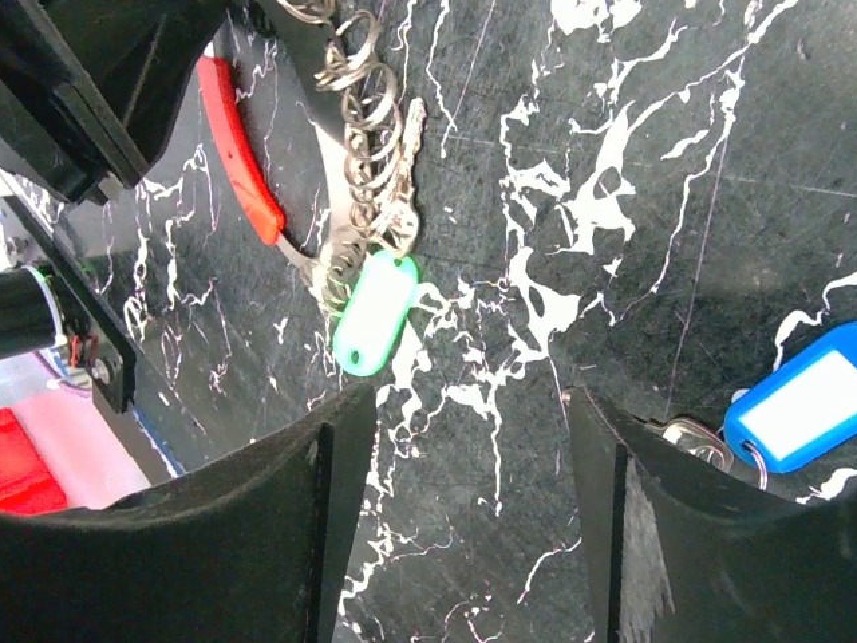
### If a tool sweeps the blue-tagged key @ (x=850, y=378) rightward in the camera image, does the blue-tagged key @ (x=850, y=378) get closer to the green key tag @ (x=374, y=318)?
no

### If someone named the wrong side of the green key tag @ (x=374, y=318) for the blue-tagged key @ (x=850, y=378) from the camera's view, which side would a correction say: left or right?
right

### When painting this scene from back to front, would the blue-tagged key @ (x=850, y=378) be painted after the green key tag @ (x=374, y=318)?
yes

